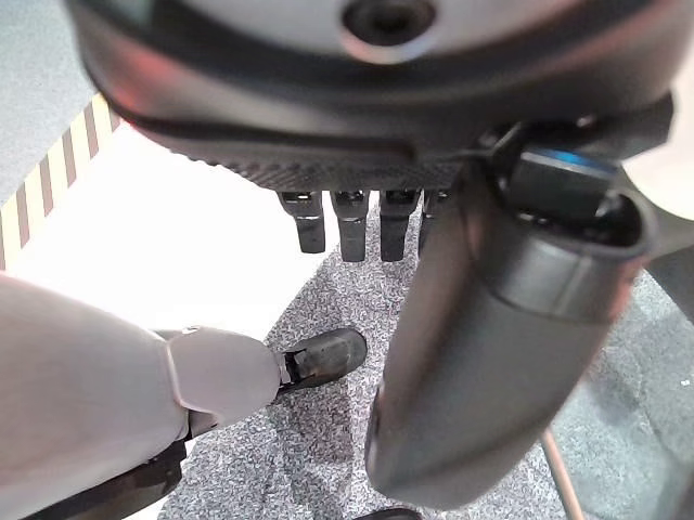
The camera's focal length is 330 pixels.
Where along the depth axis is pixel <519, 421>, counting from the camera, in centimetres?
7.2 cm
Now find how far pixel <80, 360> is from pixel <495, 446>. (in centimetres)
14.5 cm
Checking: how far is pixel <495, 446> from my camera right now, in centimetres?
7.8 cm
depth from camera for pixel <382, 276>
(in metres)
0.520 m
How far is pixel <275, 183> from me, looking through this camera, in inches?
3.4 in
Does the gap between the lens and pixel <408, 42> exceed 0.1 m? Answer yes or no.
No
